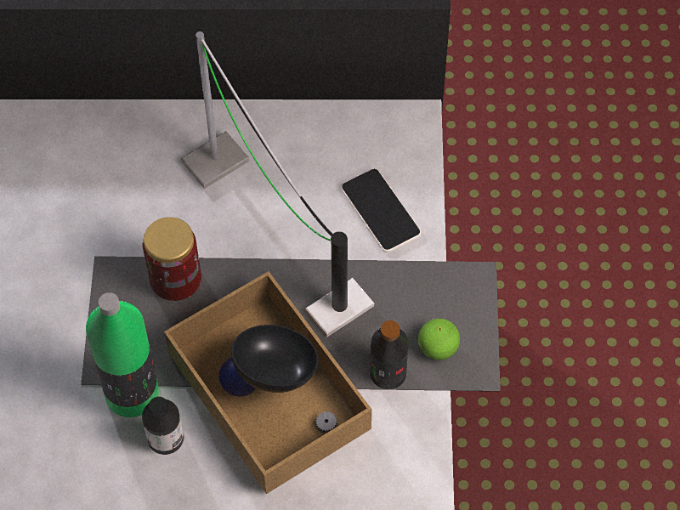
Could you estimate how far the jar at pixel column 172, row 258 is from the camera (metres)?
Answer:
2.74
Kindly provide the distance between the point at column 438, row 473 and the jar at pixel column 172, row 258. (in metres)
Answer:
0.55
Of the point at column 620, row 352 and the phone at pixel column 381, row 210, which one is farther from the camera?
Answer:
point at column 620, row 352
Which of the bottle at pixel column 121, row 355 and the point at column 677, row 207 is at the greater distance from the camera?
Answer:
point at column 677, row 207
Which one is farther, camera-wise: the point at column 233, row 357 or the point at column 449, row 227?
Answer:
point at column 449, row 227
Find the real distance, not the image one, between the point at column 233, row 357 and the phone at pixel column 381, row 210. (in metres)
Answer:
0.43
